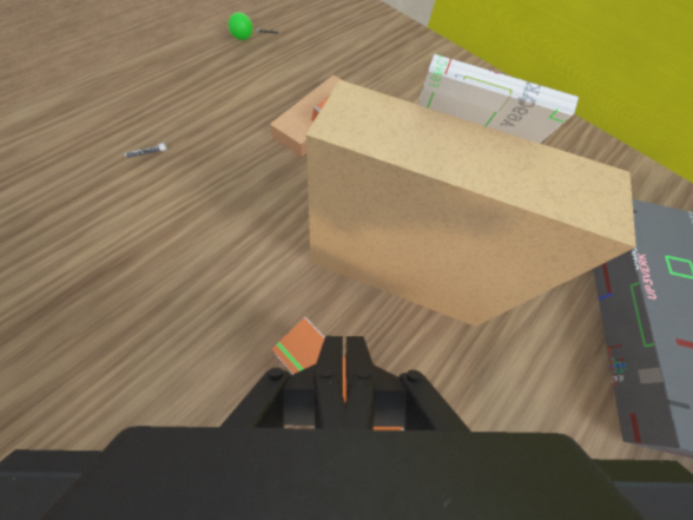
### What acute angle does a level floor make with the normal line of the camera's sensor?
66 degrees

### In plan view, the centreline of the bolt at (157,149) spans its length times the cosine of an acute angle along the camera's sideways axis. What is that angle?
22 degrees

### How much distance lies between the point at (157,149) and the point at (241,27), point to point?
182 millimetres

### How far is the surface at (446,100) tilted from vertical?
17 degrees

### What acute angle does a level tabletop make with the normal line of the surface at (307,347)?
90 degrees

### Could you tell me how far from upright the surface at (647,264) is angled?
90 degrees

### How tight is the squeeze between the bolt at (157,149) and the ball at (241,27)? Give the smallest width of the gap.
170 millimetres

